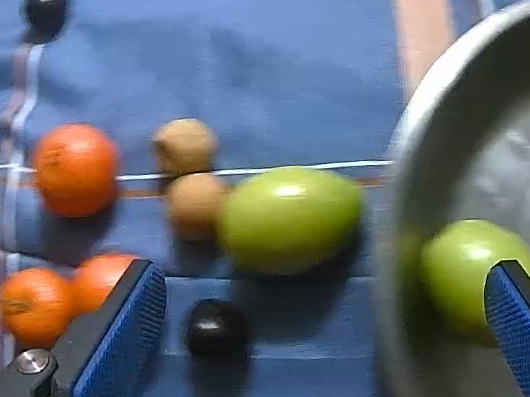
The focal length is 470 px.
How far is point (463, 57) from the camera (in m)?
0.172
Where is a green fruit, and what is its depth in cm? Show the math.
Location: (283, 221)
Edges: (219, 220), (359, 220)
Size in pixels = 359 - 219 = 140 px
Actual size ≈ 5.0 cm
Depth = focal length · actual size / size in pixels = 470 · 5.0 / 140 = 16.8 cm
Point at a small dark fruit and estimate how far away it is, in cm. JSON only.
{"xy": [215, 330], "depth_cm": 15.7}
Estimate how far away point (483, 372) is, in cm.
16.2
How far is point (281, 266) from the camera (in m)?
0.162
